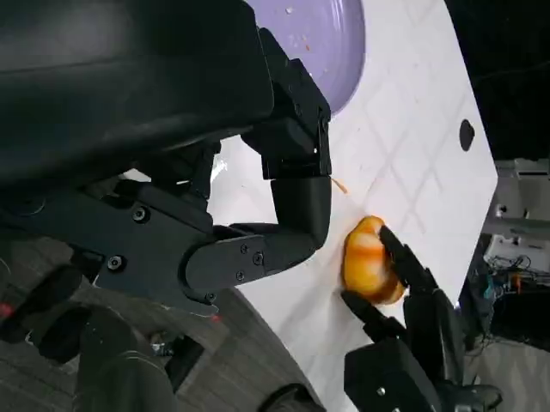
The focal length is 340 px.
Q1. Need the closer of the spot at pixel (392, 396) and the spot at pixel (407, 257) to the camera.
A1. Going with the spot at pixel (392, 396).

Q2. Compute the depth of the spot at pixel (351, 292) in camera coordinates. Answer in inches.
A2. Its depth is about 14.9 inches.

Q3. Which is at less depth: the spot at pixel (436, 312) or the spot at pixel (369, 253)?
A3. It's the spot at pixel (436, 312).

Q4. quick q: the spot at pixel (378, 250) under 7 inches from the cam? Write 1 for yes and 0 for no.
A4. 0

